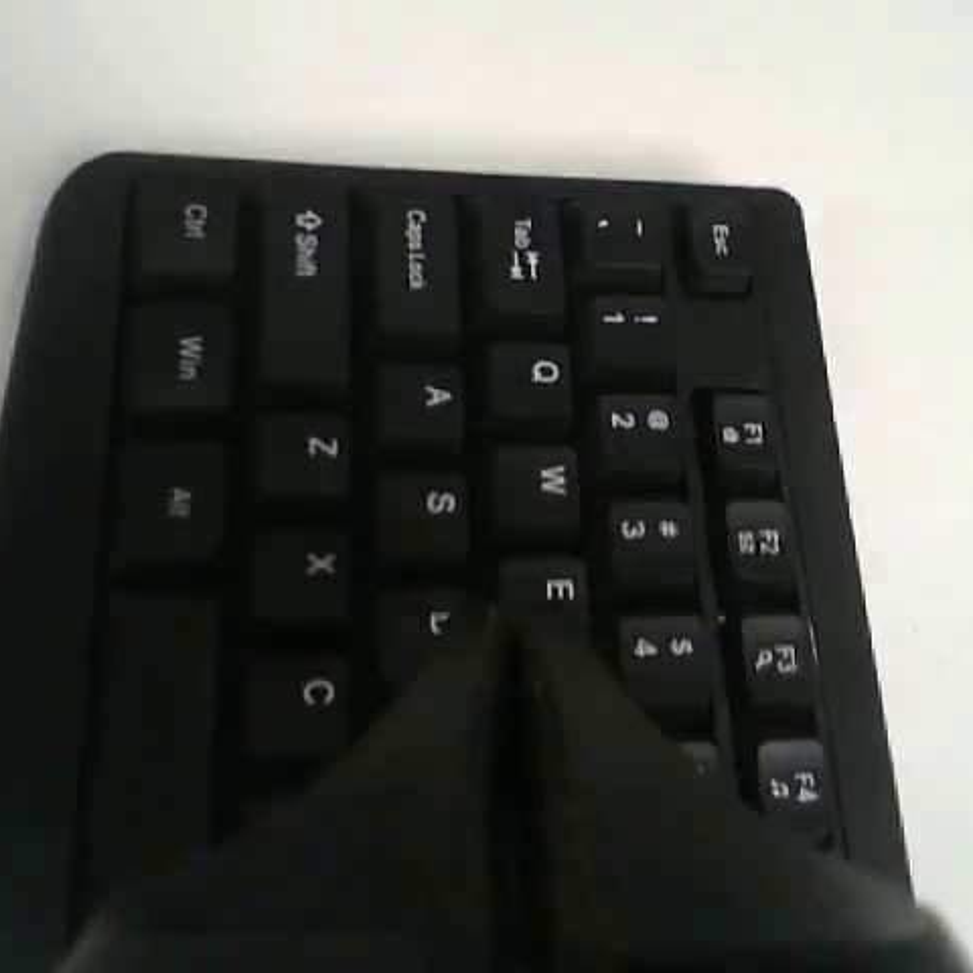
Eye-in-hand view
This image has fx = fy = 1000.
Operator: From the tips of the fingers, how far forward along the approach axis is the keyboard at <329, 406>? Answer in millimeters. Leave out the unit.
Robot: 56
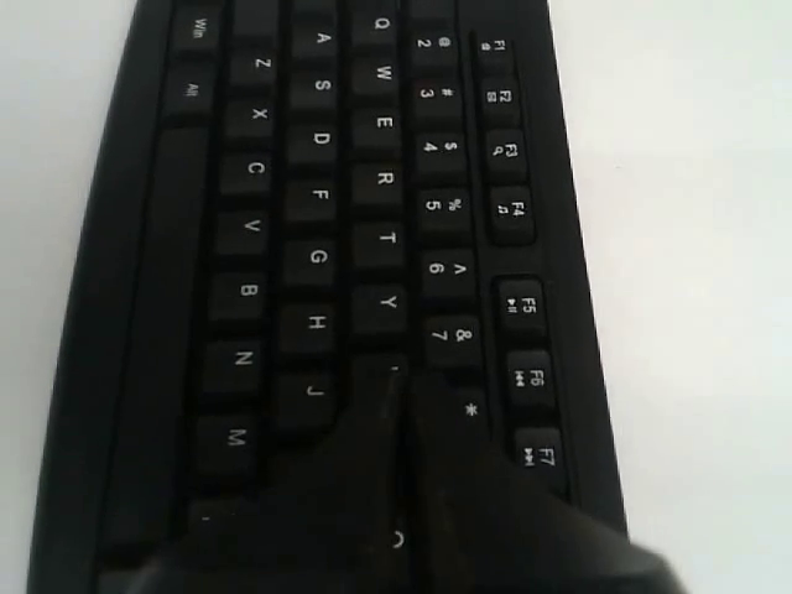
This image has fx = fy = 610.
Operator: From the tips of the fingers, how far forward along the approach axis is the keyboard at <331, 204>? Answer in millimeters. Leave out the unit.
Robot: 67
